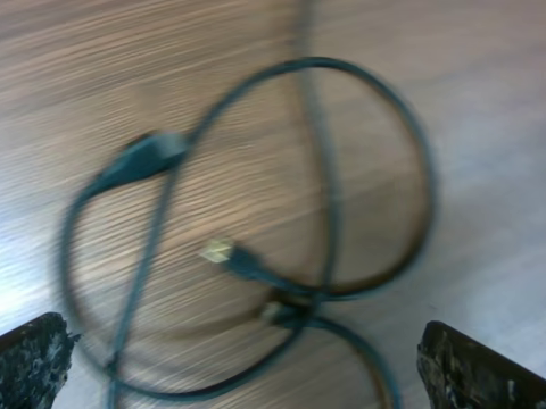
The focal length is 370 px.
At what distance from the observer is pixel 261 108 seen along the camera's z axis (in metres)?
0.225

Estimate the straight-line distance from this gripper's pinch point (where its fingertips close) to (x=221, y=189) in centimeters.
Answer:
12.8

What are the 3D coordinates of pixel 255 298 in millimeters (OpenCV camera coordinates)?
(-11, 54, 213)

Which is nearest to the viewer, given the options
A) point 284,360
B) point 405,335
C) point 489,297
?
point 284,360

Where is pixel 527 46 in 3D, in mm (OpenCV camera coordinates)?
(192, -120, 291)

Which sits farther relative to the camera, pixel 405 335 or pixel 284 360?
pixel 405 335

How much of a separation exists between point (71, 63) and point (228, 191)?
113mm

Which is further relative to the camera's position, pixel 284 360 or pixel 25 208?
pixel 284 360

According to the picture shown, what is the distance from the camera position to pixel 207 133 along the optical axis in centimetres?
21.4

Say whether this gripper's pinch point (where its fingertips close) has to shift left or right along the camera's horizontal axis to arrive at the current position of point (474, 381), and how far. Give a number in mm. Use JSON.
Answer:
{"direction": "right", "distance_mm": 48}

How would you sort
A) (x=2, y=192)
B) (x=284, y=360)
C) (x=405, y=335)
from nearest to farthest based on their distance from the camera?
(x=2, y=192)
(x=284, y=360)
(x=405, y=335)

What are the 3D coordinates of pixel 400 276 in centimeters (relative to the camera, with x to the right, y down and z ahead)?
(8.1, 4.6, 24.1)

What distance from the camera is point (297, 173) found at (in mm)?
228

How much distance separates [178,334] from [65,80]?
0.153 metres

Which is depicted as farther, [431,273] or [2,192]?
[431,273]

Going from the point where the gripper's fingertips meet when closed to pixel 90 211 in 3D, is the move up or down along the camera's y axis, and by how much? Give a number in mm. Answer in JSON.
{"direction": "up", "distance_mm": 30}

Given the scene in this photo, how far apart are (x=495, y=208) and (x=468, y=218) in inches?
0.97

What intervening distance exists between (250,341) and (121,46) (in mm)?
185

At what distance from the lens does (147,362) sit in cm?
19.3

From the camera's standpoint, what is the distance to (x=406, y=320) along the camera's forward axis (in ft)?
0.785

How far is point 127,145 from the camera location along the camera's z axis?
7.91 inches

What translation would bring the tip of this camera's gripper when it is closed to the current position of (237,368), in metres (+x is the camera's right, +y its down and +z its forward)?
(-0.013, 0.059, 0.111)

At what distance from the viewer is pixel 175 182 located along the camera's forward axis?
20.6 centimetres

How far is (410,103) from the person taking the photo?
256mm

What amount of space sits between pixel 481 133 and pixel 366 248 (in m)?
0.123

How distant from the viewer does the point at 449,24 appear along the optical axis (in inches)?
10.73

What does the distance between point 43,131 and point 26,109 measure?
0.048ft
